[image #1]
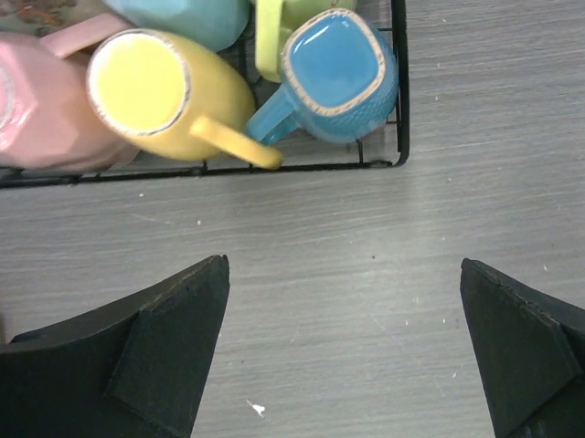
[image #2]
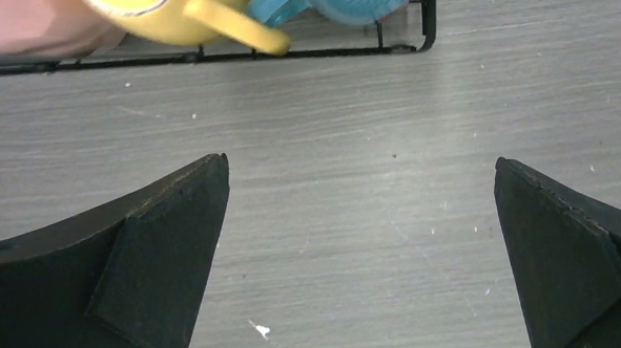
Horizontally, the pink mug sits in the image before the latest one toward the left.
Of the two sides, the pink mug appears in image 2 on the left.
